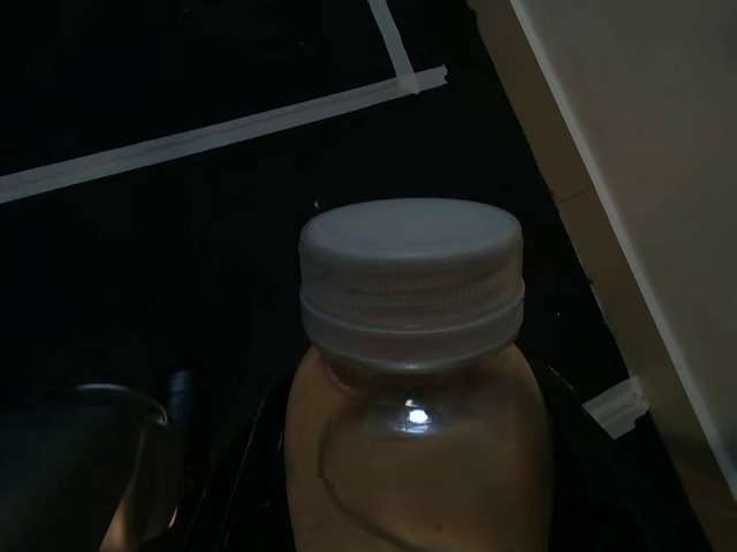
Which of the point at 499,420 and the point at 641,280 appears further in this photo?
the point at 641,280

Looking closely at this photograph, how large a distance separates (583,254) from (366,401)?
30.31 inches

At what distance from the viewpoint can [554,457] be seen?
0.070 meters

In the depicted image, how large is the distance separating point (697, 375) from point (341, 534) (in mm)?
763

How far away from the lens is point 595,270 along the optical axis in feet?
2.434

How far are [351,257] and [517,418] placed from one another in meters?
0.034

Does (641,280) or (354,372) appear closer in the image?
(354,372)

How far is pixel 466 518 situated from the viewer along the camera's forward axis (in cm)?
6.2

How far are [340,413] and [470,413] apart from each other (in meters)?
0.018

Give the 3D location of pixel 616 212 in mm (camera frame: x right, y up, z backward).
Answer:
(363, 91, -682)

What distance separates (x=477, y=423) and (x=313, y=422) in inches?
0.90

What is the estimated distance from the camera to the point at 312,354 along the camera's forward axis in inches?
2.70

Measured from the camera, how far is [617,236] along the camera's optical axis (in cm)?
69.3

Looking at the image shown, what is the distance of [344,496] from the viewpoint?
0.207 feet

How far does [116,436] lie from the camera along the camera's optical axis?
25.6cm

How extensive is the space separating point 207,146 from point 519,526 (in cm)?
73.2

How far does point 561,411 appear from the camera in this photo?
0.235 ft

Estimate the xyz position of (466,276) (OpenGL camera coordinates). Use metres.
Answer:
(0.013, 0.000, -0.061)

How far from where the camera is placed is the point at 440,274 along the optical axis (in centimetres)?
6.0

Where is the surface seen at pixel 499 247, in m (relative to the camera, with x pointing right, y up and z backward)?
(0.017, 0.004, -0.064)
